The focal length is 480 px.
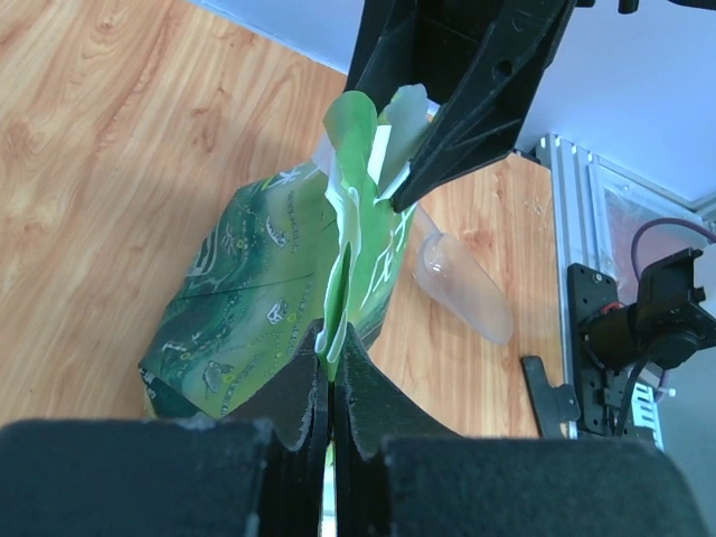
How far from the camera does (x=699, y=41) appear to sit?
22.38 inches

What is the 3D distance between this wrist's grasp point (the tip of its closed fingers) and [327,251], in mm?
95

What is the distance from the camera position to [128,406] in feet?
1.110

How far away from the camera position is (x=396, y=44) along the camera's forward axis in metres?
0.248

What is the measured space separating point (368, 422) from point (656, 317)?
1.537ft

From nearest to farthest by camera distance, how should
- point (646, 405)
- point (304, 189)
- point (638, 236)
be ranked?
point (304, 189), point (646, 405), point (638, 236)

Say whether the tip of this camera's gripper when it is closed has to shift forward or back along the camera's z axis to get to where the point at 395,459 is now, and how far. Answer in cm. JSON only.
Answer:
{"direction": "back", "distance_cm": 11.6}

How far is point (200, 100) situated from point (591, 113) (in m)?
0.514

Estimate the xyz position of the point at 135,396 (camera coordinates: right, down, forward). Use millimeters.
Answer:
(-162, 94, 343)

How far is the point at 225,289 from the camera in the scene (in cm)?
27.4

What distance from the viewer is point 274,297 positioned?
241 mm

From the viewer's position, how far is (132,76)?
1.481 ft

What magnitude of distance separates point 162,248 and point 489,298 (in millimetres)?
317

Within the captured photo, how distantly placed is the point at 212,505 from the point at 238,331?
219 millimetres

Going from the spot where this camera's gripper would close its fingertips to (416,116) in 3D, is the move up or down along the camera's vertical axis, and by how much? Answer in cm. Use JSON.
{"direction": "up", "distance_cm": 9.2}

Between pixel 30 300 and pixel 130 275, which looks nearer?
pixel 30 300

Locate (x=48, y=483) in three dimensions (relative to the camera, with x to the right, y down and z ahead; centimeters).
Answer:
(-2.0, 1.4, 2.9)

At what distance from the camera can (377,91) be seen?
255 mm

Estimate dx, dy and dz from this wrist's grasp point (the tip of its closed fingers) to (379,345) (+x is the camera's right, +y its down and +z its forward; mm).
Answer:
(28, 52, 298)

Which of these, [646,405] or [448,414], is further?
[646,405]

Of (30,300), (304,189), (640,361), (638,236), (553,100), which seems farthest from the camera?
(553,100)

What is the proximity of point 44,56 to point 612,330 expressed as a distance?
24.17 inches

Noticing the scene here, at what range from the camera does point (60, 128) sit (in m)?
0.401

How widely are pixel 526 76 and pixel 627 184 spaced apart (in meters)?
0.598

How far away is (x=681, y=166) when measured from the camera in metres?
0.734

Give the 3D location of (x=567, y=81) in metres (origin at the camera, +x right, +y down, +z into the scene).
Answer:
(0.269, -0.241, 0.634)

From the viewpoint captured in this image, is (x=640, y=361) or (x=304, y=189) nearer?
(x=304, y=189)
